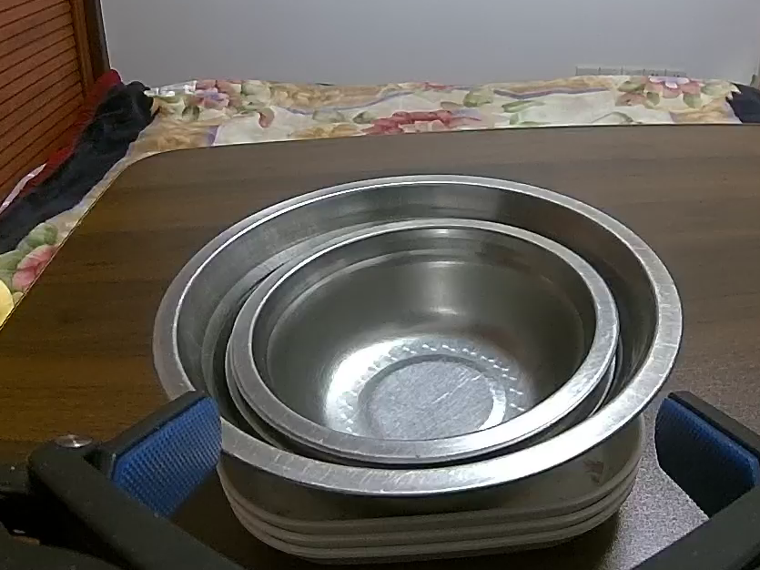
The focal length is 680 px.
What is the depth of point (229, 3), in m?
2.122
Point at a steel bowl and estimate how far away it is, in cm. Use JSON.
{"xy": [414, 340], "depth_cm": 26.8}
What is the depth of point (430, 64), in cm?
226.7
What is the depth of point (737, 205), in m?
0.440
